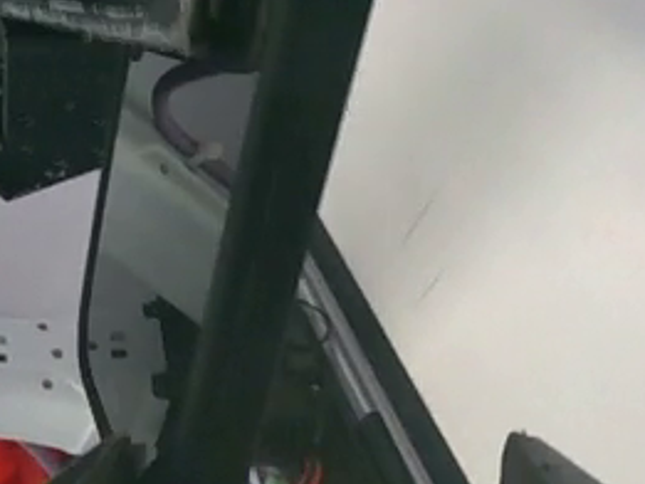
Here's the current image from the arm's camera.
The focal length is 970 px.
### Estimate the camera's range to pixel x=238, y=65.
about 0.137 metres

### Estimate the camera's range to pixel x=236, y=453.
about 0.129 metres

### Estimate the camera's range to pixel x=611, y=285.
about 0.445 metres

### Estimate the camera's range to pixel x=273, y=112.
about 0.118 metres

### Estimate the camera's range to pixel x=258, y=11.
about 0.133 metres

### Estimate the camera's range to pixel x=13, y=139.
about 0.314 metres

